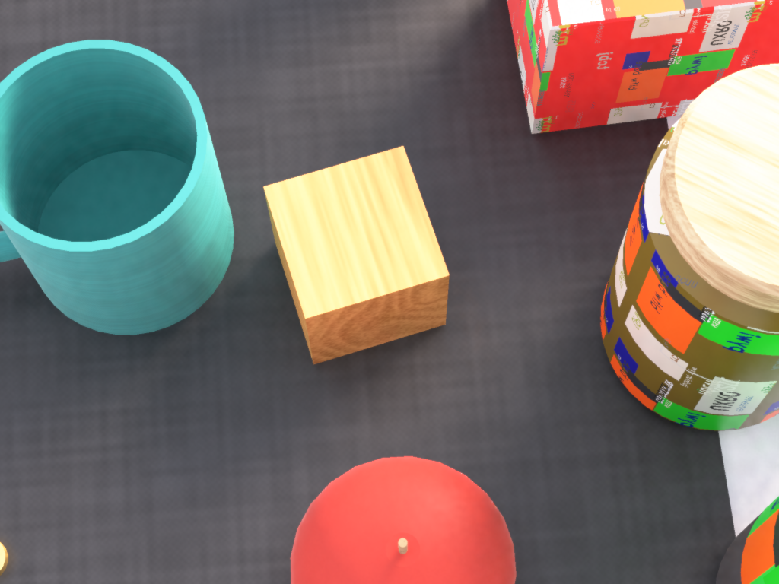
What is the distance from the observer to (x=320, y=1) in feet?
1.824

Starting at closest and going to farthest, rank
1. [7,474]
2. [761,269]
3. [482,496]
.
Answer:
[761,269]
[482,496]
[7,474]

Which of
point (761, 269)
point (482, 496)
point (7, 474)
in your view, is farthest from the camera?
point (7, 474)

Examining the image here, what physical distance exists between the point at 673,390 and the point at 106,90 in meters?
0.205

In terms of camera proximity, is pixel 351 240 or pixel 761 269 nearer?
pixel 761 269

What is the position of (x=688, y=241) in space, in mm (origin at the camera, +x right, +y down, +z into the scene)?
(77, -13, 391)

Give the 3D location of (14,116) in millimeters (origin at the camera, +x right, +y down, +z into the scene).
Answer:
(-117, -55, 472)

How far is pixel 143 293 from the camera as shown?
0.480 m

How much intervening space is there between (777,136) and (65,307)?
0.239 meters

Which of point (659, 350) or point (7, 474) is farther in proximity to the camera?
point (7, 474)

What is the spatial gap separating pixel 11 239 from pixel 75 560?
4.16 inches

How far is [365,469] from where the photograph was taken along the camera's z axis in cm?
44.5

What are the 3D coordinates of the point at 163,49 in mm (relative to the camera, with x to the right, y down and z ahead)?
(-82, -88, 550)

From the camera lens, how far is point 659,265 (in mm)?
411

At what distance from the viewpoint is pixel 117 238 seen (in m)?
0.442

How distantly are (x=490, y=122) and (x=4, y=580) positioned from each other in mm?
227

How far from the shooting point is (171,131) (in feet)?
1.667

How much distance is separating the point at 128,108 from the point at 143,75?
2.8 cm

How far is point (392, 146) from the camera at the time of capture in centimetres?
53.5

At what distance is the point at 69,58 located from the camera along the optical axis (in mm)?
467

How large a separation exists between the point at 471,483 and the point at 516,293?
90 mm

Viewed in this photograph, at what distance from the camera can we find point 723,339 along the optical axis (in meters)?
0.415

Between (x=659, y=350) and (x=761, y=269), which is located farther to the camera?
(x=659, y=350)
